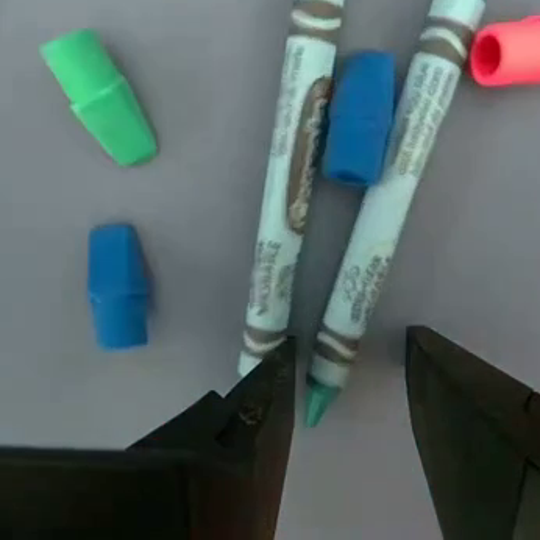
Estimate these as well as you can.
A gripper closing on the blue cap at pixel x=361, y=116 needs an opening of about 1 cm.
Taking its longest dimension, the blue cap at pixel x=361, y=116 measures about 2 cm.
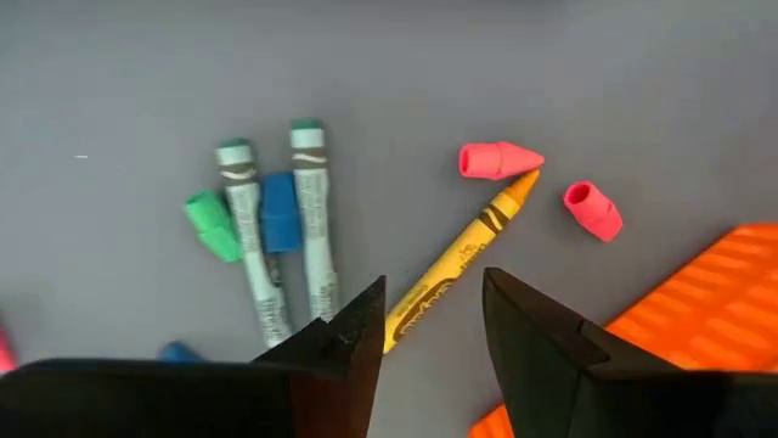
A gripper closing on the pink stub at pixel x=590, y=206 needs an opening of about 1 cm.
